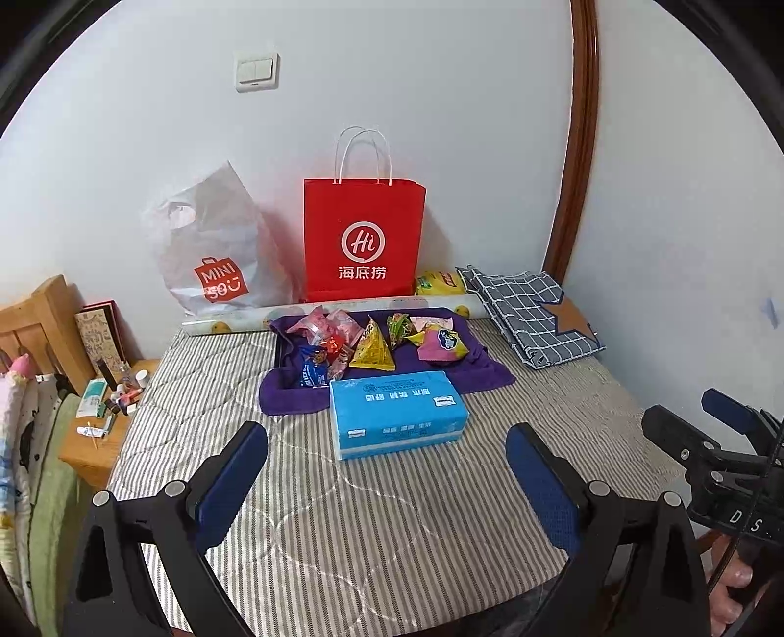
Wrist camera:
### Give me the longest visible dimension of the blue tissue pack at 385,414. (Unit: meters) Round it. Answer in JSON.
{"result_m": 0.16}

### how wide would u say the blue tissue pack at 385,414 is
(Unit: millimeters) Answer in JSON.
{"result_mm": 94}

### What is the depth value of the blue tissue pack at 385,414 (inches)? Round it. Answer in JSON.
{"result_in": 13}

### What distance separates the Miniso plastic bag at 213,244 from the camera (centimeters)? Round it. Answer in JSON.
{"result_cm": 44}

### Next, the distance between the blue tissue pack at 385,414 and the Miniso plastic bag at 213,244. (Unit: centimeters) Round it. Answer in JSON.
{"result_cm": 41}

